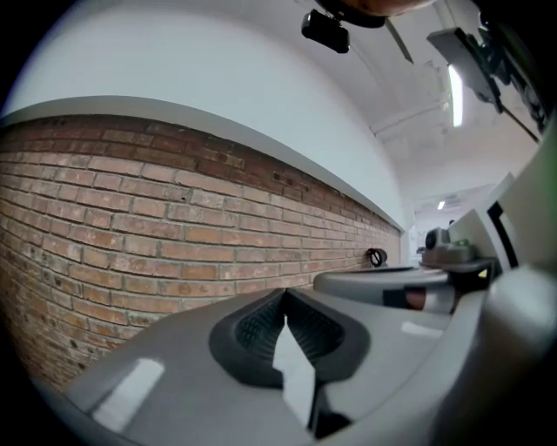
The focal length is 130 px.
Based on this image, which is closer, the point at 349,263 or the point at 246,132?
the point at 246,132

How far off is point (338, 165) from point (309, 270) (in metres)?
0.567

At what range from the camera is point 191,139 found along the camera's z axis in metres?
0.374

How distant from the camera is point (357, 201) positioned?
3.324 feet

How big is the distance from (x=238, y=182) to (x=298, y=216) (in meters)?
0.311

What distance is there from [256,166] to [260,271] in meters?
0.417

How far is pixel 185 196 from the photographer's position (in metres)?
0.359

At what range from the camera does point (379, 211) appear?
1.092 meters

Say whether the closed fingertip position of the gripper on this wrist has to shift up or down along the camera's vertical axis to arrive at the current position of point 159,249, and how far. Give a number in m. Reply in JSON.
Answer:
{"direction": "down", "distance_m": 0.025}

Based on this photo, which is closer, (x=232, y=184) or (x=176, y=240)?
(x=176, y=240)

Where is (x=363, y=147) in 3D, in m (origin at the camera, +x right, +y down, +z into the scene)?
(0.784, -0.711, 1.022)

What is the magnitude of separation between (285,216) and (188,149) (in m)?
0.461

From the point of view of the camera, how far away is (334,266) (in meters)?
0.723

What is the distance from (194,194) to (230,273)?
0.286m

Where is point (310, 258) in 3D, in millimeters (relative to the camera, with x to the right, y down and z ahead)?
(146, 174, 620)

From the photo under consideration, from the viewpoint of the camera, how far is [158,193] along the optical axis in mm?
311

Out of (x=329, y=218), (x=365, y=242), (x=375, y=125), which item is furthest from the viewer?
(x=375, y=125)

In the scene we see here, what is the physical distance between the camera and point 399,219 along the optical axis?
1695 millimetres

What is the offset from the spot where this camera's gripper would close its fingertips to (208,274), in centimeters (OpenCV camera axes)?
(-23.5, 11.1, 25.8)

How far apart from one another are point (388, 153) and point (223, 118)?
3.374 m

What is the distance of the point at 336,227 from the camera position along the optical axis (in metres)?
0.777

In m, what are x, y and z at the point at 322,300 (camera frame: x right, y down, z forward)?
(0.028, 0.052, 0.078)

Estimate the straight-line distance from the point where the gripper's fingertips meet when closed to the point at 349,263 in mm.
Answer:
883

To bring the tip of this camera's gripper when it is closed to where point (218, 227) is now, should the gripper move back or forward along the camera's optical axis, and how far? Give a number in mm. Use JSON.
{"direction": "forward", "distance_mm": 301}

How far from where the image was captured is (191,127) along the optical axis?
334mm

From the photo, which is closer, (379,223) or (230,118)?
(230,118)

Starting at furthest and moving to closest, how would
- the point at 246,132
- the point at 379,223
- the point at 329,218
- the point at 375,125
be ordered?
the point at 375,125, the point at 379,223, the point at 329,218, the point at 246,132
